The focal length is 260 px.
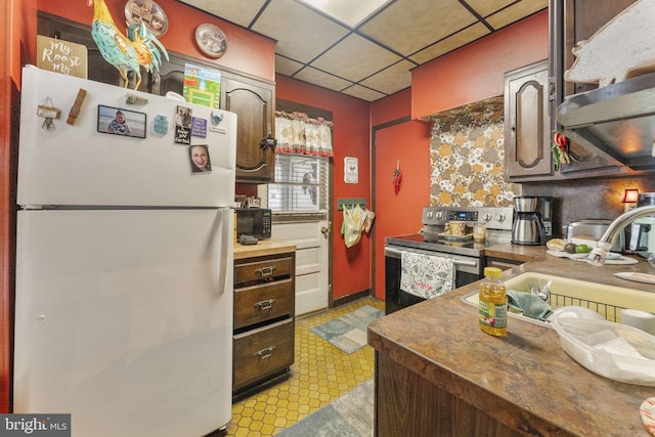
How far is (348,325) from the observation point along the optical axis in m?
2.72

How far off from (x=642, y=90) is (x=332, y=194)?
266 centimetres

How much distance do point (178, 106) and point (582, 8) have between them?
1.52m

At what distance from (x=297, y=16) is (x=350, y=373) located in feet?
8.58

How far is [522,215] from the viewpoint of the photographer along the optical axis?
1961 mm

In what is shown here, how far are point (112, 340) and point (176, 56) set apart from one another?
5.46 ft

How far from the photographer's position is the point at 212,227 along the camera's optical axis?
1.30m

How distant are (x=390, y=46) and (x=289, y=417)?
2801mm

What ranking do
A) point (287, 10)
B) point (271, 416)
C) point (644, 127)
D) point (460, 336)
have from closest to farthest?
point (460, 336) → point (644, 127) → point (271, 416) → point (287, 10)

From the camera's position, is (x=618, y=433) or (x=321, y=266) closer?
(x=618, y=433)

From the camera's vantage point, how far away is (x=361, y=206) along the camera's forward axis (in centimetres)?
345

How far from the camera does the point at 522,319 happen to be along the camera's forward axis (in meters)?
0.67

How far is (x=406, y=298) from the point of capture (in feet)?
6.97

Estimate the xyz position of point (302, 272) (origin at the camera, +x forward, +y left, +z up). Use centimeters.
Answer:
(295, 28, -61)

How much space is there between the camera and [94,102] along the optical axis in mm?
1029

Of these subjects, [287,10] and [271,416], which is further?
[287,10]

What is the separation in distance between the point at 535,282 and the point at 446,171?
5.95 ft

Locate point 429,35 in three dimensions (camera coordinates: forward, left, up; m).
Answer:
(2.08, -0.80, 1.44)

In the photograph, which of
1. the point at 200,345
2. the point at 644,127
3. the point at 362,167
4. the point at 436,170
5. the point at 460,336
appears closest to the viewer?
the point at 460,336

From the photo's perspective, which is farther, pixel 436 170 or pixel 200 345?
pixel 436 170

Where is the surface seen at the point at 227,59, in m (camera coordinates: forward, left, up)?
(1.97, 0.75, 1.19)

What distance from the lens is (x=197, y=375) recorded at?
1267 millimetres

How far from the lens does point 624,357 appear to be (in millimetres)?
445
